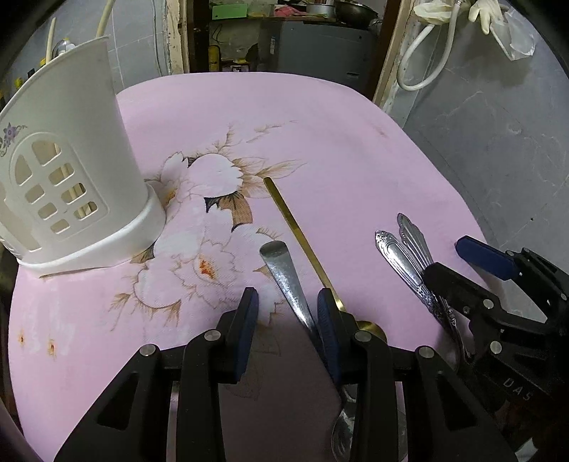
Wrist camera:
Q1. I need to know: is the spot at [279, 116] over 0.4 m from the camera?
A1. no

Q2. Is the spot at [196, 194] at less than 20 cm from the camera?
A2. yes

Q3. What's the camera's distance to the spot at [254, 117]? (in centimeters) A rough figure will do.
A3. roughly 21 cm

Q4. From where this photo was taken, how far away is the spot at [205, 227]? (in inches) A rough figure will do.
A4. roughly 5 in

